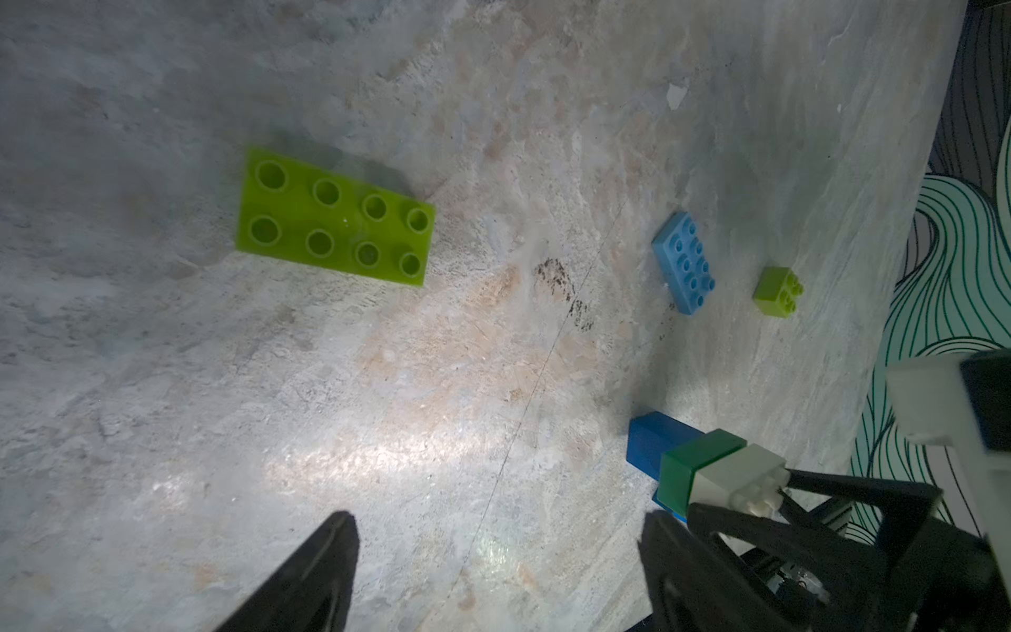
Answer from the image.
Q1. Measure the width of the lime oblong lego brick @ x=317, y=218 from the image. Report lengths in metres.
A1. 0.031 m

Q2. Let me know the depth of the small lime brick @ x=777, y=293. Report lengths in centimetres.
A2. 30.5 cm

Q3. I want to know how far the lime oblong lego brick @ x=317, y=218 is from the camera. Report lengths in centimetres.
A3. 12.4 cm

